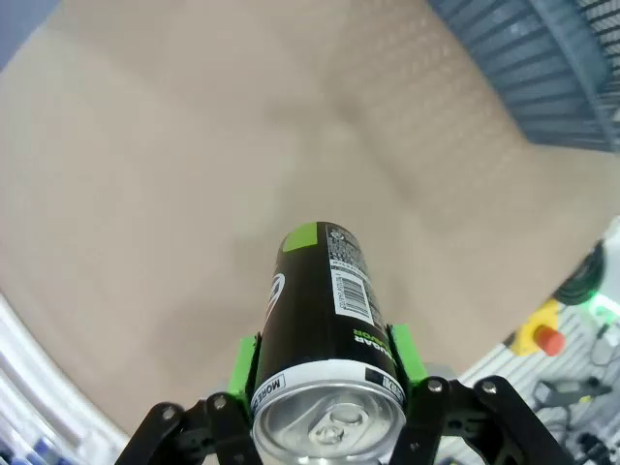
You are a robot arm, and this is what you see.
depth check: pixel (x=86, y=329) vs pixel (x=536, y=44), which is farther
Answer: pixel (x=86, y=329)
depth check: pixel (x=105, y=398) vs pixel (x=38, y=132), which is farther
Answer: pixel (x=105, y=398)
depth check: pixel (x=129, y=46) vs pixel (x=360, y=274), which is farther
Answer: pixel (x=129, y=46)
Range to pixel (x=402, y=263), in inches? Number only.
Answer: 12.5
Report the point-to-point distance between pixel (x=360, y=274) and pixel (x=38, y=132). Answer in inches. Number only.
Answer: 13.6
Distance of pixel (x=129, y=46) relative to pixel (x=86, y=329), in inches? Number only.
Answer: 11.3
